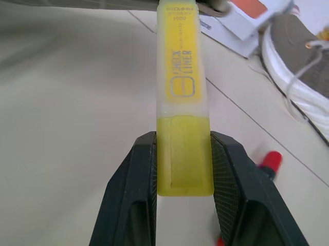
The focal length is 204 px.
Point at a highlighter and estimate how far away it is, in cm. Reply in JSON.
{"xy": [180, 98], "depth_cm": 9.7}
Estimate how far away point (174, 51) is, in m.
0.109
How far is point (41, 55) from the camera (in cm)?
17.8
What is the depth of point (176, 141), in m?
0.088
